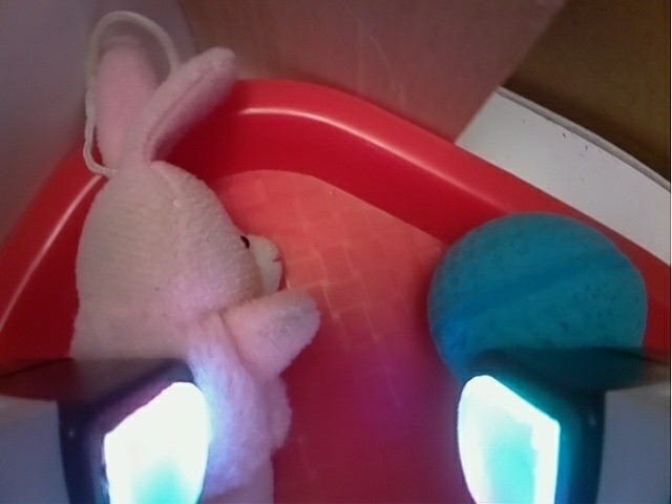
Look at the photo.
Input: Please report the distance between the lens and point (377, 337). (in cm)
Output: 8.6 cm
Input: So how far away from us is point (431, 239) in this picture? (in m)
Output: 0.092 m
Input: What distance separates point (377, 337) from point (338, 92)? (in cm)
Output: 6.0 cm
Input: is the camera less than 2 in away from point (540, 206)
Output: Nope
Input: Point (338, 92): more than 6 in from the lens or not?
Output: Nope
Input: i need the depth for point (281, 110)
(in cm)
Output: 8.0 cm
